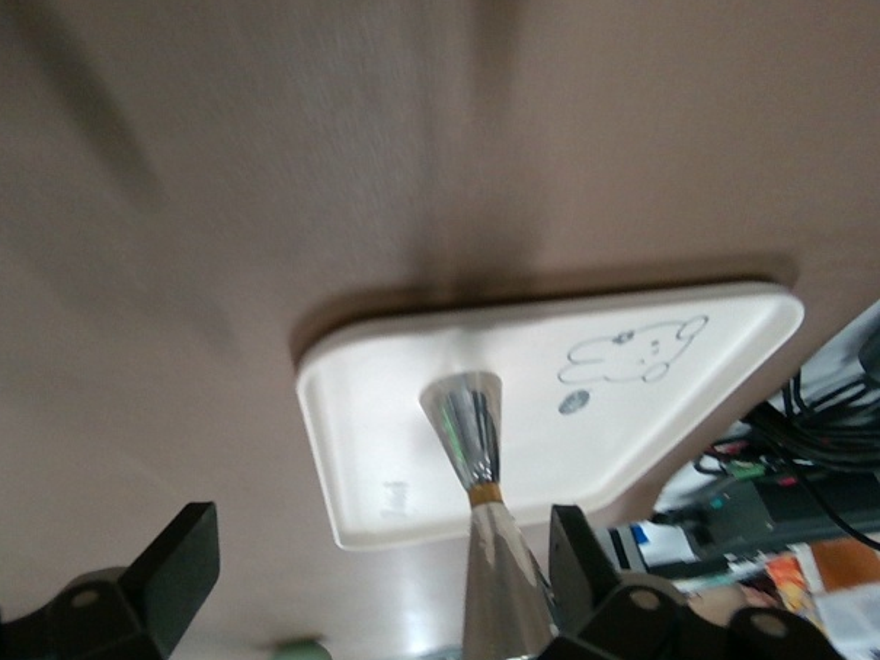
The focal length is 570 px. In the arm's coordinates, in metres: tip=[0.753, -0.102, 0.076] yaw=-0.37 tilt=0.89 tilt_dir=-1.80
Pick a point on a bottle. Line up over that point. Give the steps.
Bottle: pixel (466, 426)
Spot straight below the gripper: (353, 329)
Error right in the picture ≈ 0.043 m
Error up in the picture ≈ -0.066 m
Picture right, in the arm's axes = (cos(yaw), sin(yaw)) = (cos(-0.37), sin(-0.37)) = (0.932, -0.362)
Picture up, in the arm's axes = (-sin(yaw), cos(yaw)) = (0.362, 0.932)
Move = error right × picture right + error up × picture up = 0.043 × (0.932, -0.362) + (-0.066) × (0.362, 0.932) = (0.016, -0.077) m
Goal = tip + move = (0.753, -0.102) + (0.016, -0.077) = (0.769, -0.179) m
Length of the move = √(0.016² + (-0.077)²) = 0.079 m
Already lined up (within 0.02 m)? 0.079 ≥ 0.02, so no
